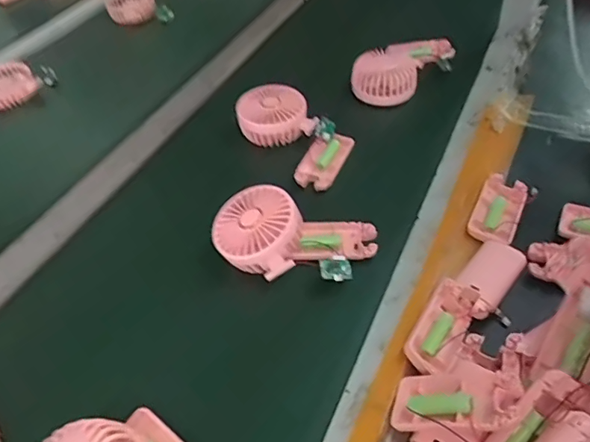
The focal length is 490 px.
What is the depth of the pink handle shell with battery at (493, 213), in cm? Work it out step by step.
Edges: (502, 174), (477, 240)
Physical span ~ 7.7 cm
Apparent span = sqrt((502 - 477)**2 + (240 - 174)**2) = 71 px
Depth = focal length * physical span / apparent span = 490 * 7.7 / 71 = 53.1 cm
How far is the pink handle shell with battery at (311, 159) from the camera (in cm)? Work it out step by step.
Edges: (336, 134), (305, 188)
Physical span ~ 7.7 cm
Apparent span = sqrt((336 - 305)**2 + (188 - 134)**2) = 62 px
Depth = focal length * physical span / apparent span = 490 * 7.7 / 62 = 60.9 cm
